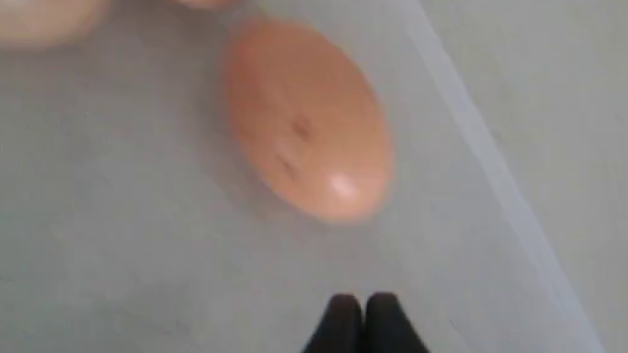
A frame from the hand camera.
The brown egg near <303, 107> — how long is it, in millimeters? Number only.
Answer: 63
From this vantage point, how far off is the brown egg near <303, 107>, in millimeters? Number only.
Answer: 160
